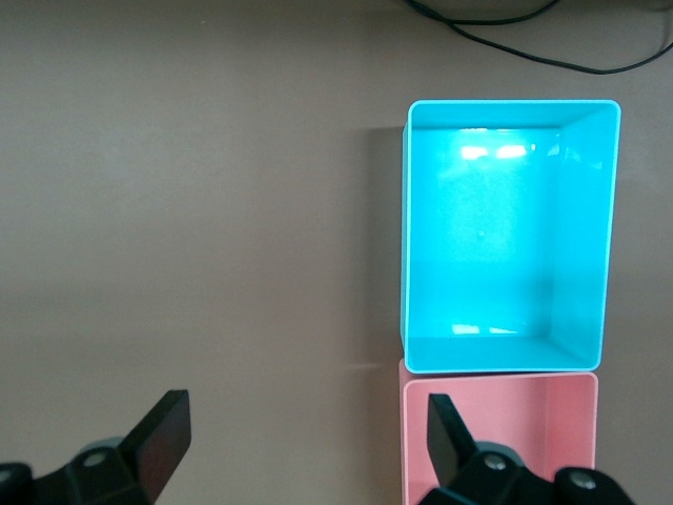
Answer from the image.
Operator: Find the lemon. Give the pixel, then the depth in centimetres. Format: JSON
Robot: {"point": null, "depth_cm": null}
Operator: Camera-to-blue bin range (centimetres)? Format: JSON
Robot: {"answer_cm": 52}
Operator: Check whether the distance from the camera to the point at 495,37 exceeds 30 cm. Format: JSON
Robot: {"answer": true}
